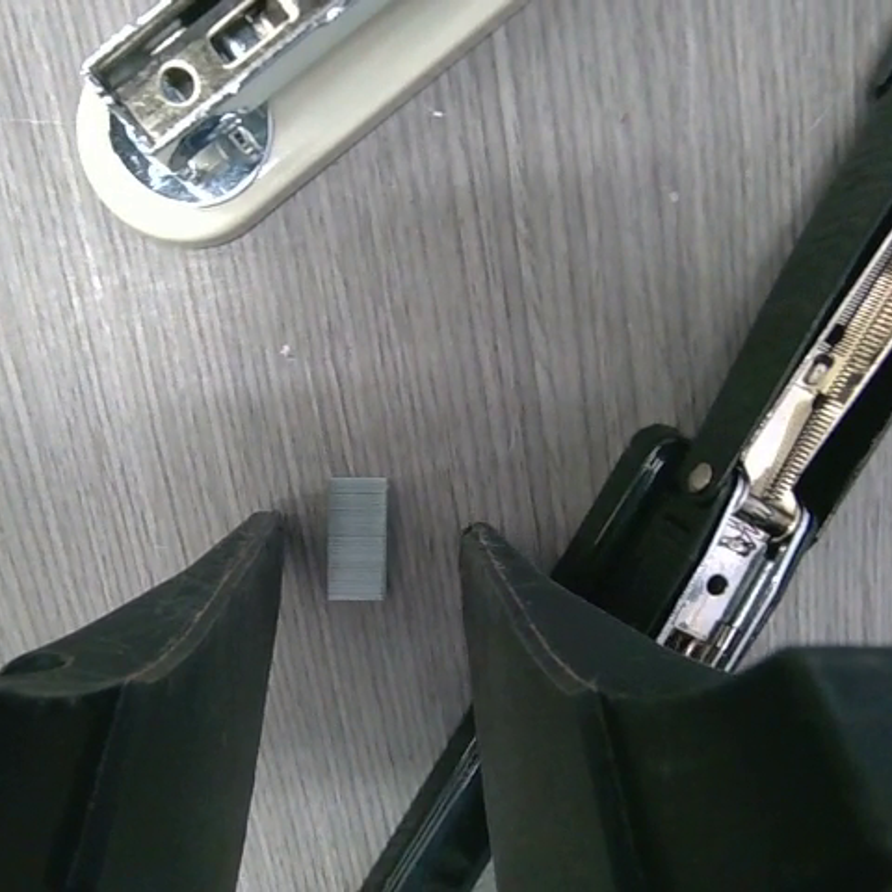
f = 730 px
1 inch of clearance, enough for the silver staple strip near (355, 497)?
yes
